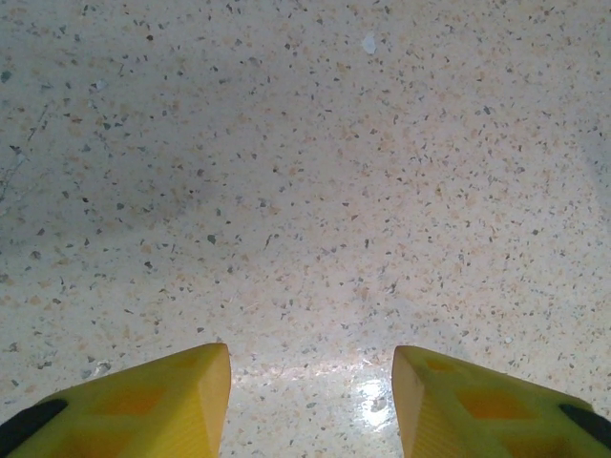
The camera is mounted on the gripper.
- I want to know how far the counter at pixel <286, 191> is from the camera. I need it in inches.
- 6.7 inches
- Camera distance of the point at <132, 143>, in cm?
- 15.0 centimetres
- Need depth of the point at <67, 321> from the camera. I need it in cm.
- 14.7 centimetres
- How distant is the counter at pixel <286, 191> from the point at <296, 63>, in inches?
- 2.3 inches
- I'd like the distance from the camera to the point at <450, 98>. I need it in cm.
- 18.9 centimetres
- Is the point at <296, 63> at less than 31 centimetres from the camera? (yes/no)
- yes
